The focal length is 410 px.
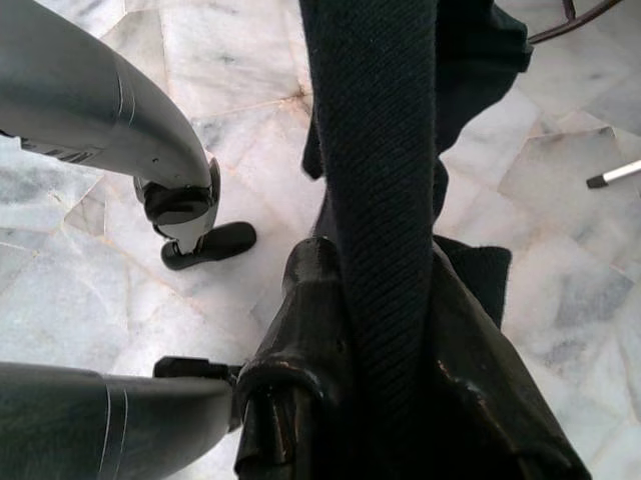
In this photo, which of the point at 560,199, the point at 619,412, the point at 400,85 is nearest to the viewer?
the point at 400,85

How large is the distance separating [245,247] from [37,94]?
58.5 centimetres

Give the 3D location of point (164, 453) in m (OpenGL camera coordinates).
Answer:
(-0.113, -0.159, -0.293)

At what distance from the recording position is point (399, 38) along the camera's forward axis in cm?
6.0

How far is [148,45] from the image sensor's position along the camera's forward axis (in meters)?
0.996

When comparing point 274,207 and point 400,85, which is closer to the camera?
point 400,85

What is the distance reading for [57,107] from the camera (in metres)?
0.254

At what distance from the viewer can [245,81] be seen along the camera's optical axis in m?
0.963

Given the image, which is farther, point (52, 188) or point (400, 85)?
point (52, 188)

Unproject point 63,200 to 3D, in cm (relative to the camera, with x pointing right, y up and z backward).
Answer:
(-54.2, 7.3, -85.2)

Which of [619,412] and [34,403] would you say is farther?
[619,412]

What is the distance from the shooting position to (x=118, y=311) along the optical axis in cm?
77.5

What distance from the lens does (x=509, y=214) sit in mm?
881

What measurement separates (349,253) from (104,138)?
0.295 meters

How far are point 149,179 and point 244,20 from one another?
2.623 feet

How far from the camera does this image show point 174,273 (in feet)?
2.630

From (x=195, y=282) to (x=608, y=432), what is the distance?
32.71 inches

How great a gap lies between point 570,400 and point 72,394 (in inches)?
33.39

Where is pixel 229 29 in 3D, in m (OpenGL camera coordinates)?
(-0.228, 0.520, -1.018)

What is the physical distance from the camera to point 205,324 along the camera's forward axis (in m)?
0.769

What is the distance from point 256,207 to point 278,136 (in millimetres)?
179

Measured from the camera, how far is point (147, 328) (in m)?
0.764

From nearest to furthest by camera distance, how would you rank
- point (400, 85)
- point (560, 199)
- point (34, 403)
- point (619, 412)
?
point (400, 85), point (34, 403), point (619, 412), point (560, 199)
